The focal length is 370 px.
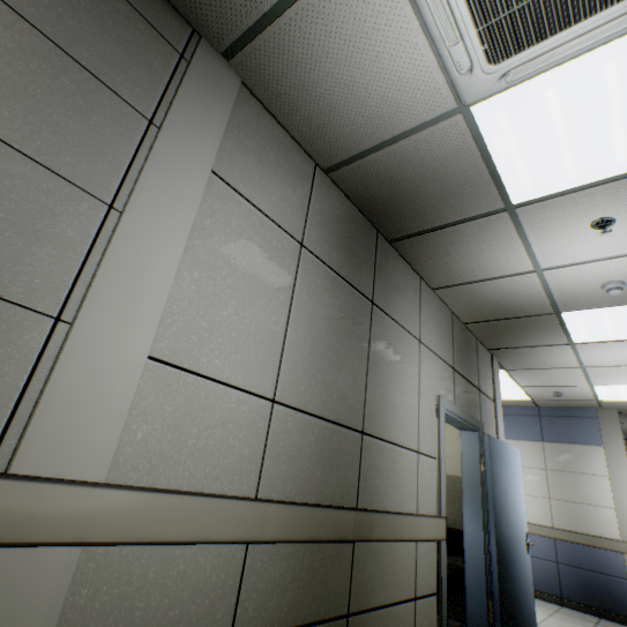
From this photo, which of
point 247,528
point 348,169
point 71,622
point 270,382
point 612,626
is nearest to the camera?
point 71,622

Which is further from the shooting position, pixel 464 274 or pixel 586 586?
pixel 586 586

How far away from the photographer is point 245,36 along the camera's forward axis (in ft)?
6.12

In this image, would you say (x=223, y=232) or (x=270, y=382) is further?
(x=270, y=382)

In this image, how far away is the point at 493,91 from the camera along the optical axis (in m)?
1.96

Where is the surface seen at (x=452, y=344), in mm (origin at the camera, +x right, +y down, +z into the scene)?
(1582, 344, 4393)

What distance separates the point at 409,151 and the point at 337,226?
0.70 m

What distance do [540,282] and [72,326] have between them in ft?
12.9

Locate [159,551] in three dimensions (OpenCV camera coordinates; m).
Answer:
(-0.58, 0.89, 1.41)

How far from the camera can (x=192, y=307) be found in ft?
5.43

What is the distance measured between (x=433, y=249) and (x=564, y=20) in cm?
193

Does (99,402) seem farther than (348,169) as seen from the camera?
No

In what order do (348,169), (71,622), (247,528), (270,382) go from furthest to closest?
(348,169)
(270,382)
(247,528)
(71,622)

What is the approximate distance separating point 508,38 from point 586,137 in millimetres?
878

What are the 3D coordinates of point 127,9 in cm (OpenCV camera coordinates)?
(-85, -139, 156)

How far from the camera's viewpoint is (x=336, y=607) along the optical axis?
7.14 ft

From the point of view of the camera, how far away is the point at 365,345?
2.84 meters

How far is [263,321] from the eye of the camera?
2.01 metres

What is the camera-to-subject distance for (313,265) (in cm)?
245

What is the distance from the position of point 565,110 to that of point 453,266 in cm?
170

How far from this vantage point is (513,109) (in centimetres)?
208

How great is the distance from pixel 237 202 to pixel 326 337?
3.38 ft

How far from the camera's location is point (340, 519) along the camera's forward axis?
222 centimetres
